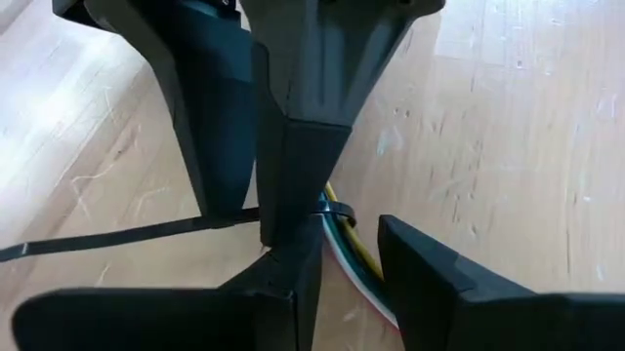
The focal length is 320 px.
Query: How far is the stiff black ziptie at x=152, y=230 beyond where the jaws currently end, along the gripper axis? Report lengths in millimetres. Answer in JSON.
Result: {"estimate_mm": 10}
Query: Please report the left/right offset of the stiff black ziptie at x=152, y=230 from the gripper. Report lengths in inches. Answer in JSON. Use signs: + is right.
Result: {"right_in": -2.9}
